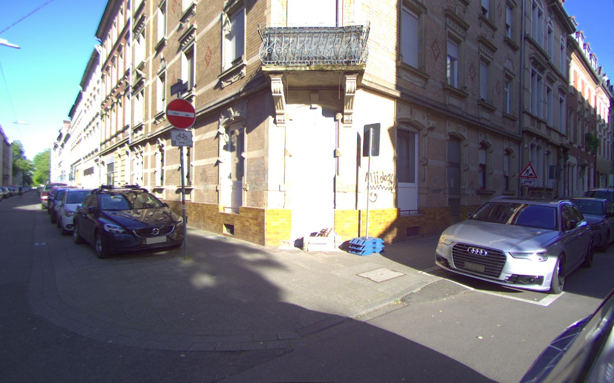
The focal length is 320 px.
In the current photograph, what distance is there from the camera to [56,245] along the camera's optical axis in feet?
28.3

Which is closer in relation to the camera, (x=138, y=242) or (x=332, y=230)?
(x=138, y=242)

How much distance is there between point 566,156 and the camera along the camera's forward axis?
72.2ft

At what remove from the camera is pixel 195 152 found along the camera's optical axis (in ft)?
39.2

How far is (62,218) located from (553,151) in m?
25.5

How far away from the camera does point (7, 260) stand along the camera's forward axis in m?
6.68

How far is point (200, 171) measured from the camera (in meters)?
11.5

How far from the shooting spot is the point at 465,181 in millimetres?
11787

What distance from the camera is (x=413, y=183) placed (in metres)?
9.87

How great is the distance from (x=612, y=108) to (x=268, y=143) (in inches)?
1809

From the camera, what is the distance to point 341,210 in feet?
25.8

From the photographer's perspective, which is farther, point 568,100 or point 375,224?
point 568,100

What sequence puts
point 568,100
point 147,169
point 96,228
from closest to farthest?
point 96,228
point 147,169
point 568,100

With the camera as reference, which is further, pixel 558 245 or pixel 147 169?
pixel 147 169

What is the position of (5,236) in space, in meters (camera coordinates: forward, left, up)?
(10.02, 9.37, -1.48)

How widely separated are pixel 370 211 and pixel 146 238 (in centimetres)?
517

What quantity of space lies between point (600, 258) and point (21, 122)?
47786mm

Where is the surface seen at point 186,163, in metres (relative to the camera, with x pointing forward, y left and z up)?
(13.10, 4.81, 0.97)

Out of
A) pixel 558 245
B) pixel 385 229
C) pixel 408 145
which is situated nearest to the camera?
pixel 558 245

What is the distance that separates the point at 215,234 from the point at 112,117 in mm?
21401

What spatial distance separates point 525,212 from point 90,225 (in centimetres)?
1018

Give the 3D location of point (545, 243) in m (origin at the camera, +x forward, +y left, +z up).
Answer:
(4.84, -3.70, -0.82)

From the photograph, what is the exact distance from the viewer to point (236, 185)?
990 centimetres
